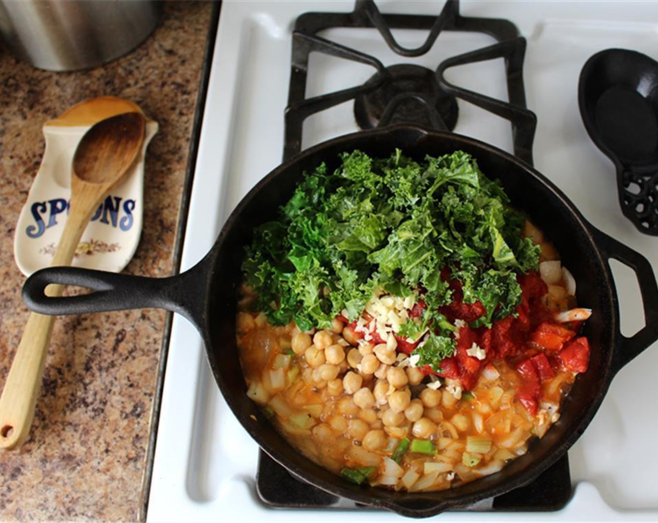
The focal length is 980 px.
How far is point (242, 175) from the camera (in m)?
0.841
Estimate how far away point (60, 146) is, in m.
0.856
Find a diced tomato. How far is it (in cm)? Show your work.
Pixel: (551, 336)
Opposite edges: (530, 336), (575, 335)
Size in the image = √((575 − 530)² + (336 − 335)²) = 45 px
Physical size ≈ 3.4 cm
Distance = focal length × physical size ÷ size in the image = 980 × 3.4 ÷ 45 = 74.0 cm
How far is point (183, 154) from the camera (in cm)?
87.2
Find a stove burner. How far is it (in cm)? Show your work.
Pixel: (406, 99)
Opposite edges: (356, 98), (455, 101)
Size in the image = √((455 − 356)² + (101 − 98)²) = 99 px
Physical size ≈ 8.7 cm
Distance = focal length × physical size ÷ size in the image = 980 × 8.7 ÷ 99 = 86.1 cm
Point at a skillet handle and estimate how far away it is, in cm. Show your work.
Pixel: (118, 292)
Opposite edges: (22, 291), (204, 292)
Size in the image = √((204 − 22)² + (292 − 291)²) = 182 px
Physical size ≈ 12.7 cm
Distance = focal length × physical size ÷ size in the image = 980 × 12.7 ÷ 182 = 68.4 cm
